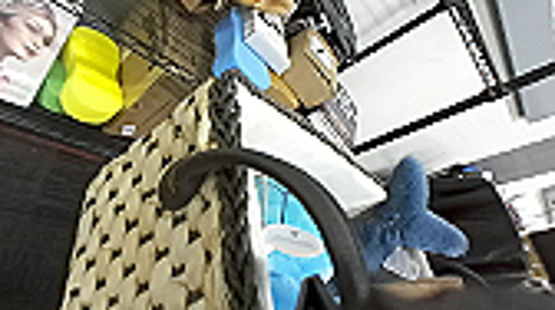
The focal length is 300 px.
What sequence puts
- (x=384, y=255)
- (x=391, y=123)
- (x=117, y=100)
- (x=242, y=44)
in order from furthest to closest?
(x=391, y=123), (x=117, y=100), (x=242, y=44), (x=384, y=255)

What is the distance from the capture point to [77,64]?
0.698 metres

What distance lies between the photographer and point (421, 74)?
4.307ft

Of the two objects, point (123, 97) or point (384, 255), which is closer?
point (384, 255)

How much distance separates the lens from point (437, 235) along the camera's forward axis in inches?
15.58

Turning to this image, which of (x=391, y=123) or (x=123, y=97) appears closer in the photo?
(x=123, y=97)

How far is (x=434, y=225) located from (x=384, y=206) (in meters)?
0.069

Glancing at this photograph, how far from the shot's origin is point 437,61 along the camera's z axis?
1.260 meters

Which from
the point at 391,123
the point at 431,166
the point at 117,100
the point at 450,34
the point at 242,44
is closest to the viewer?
the point at 242,44

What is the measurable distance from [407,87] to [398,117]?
0.621 feet

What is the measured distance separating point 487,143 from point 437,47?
0.783m

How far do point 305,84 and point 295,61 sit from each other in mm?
65

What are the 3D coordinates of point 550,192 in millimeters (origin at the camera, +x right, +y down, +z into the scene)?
(1645, 178, 1752)

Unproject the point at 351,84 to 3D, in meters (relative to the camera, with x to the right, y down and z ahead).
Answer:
(0.361, -0.366, 1.368)

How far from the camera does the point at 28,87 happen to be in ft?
2.219

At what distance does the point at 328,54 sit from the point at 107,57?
587mm

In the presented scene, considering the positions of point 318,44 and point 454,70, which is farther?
point 454,70

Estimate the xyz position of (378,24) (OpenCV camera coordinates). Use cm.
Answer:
(40.0, -53.0, 112.8)

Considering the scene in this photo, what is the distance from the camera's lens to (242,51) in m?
0.619

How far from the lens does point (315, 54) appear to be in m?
0.754

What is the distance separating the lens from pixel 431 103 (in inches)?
56.75

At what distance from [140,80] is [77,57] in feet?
0.513

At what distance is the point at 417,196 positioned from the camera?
41.2 centimetres
